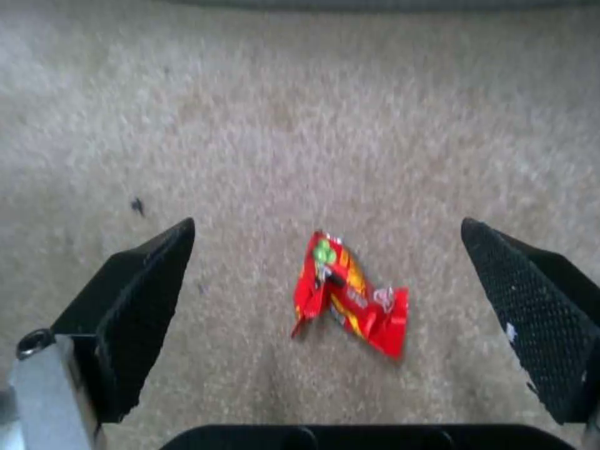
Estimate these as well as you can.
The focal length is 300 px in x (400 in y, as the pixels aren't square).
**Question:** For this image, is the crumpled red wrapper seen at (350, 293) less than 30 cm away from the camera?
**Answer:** Yes.

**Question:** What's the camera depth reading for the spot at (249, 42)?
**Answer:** Roughly 29.7 cm from the viewpoint.

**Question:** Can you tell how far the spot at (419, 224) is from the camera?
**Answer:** It's about 22.5 cm away.

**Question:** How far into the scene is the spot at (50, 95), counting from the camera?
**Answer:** I'd say 29.7 cm.

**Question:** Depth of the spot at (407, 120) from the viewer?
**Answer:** I'd say 25.5 cm.

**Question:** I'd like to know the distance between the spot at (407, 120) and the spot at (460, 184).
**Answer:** I'd say 5.8 cm.

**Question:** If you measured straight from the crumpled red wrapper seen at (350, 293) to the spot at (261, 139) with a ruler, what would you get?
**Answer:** Close to 12.7 cm.

